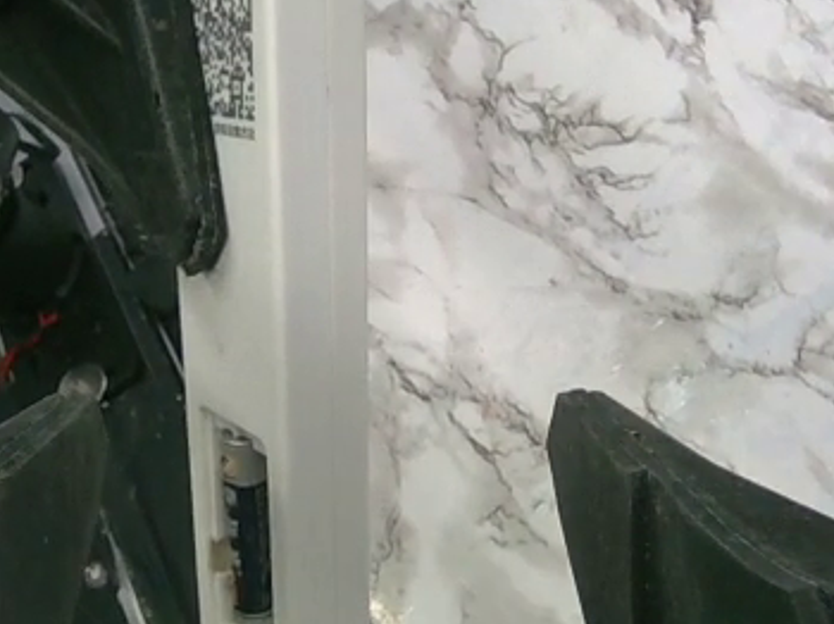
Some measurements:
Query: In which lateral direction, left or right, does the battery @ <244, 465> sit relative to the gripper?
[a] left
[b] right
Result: a
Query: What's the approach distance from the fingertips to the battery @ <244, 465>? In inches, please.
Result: 0.2 in.
